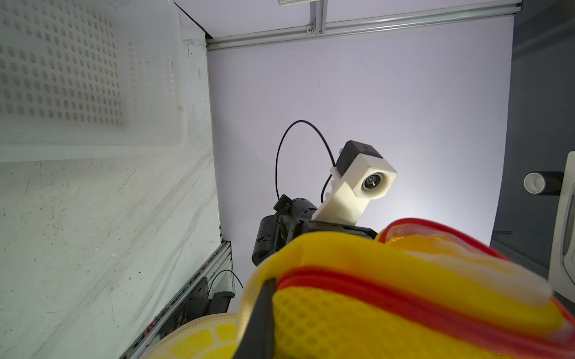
Question: How should I move, left or right, to get my gripper in line with the white perforated basket at <77, 77>? Tell me briefly.
Answer: My answer: left.

Question: How much more forward travel do the fingers need to be level with the white perforated basket at <77, 77>? Tell me briefly.
Answer: The white perforated basket at <77, 77>: 27.9 cm.

